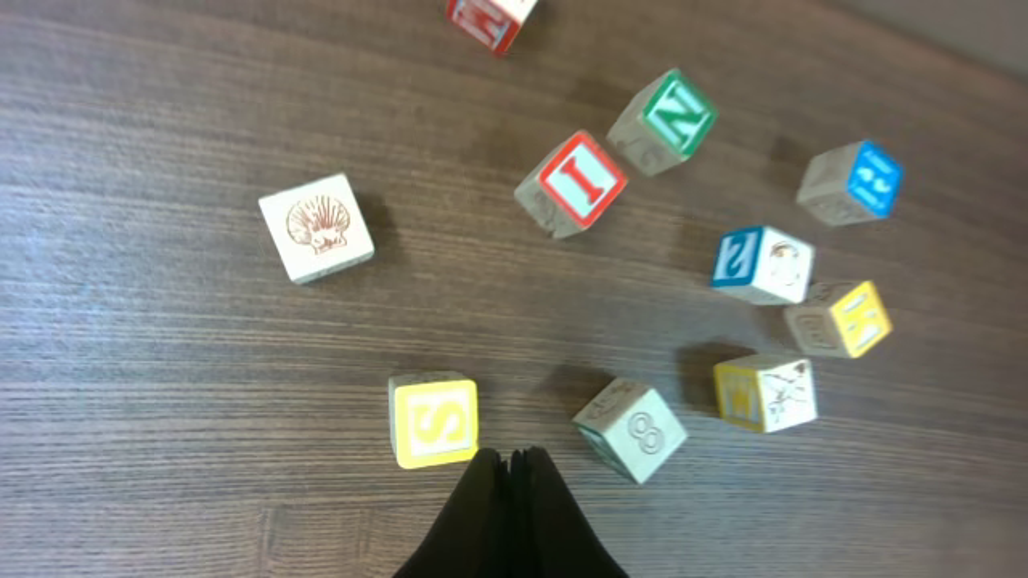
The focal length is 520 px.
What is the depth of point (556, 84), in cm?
24.3
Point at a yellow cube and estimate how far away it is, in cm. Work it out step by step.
Position in the image: (434, 398)
Opposite edges: (390, 421), (477, 418)
Size in the image = √((477 - 390)² + (421 - 418)²) = 87 px
Real size ≈ 3.1 cm
Distance = focal length · real size / size in the image = 520 · 3.1 / 87 = 18.5 cm
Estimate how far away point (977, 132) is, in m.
0.339
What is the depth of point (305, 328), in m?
0.207
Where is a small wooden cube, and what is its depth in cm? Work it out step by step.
Position in the image: (627, 423)
Opposite edges: (599, 395), (664, 460)
Size in the image = √((664 - 599)² + (460 - 395)²) = 92 px
Real size ≈ 3.8 cm
Distance = focal length · real size / size in the image = 520 · 3.8 / 92 = 21.5 cm
